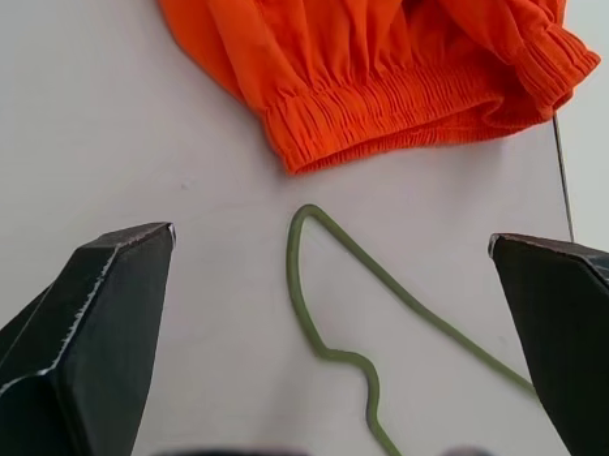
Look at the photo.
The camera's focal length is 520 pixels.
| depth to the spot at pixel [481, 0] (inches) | 7.6 |
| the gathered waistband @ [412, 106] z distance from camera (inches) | 8.0 |
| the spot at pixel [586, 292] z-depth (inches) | 2.8 |
